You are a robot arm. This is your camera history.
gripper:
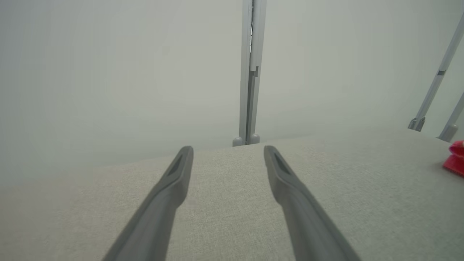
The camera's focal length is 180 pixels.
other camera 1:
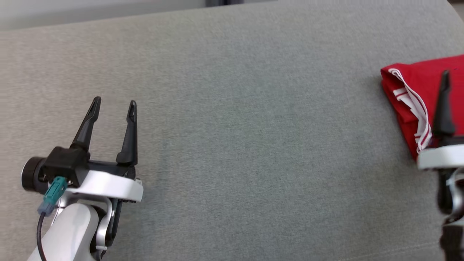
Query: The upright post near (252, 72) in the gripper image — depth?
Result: 24.5 inches
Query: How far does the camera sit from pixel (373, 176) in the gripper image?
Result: 11.6 inches
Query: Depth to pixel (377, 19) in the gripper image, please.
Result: 25.2 inches
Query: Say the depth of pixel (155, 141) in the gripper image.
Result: 24.4 inches
